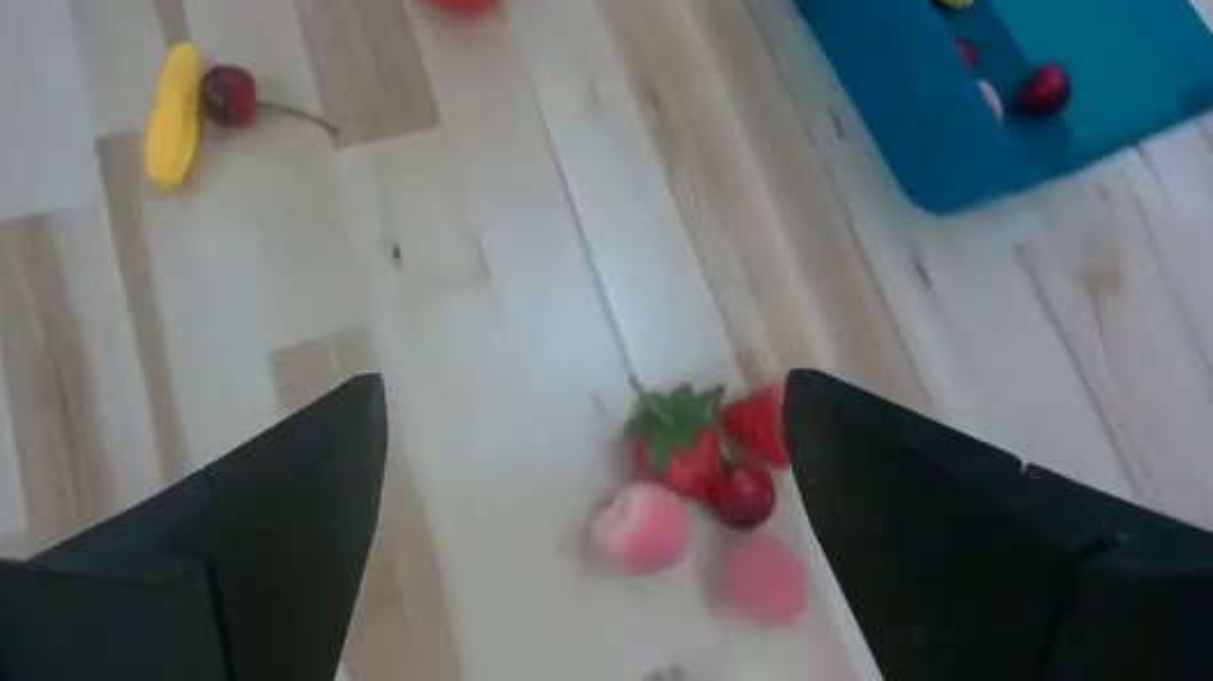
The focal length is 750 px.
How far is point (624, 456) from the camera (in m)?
0.288
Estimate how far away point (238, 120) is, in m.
0.291
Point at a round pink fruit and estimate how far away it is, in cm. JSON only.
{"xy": [638, 530], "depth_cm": 25.4}
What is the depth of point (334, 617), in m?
0.085
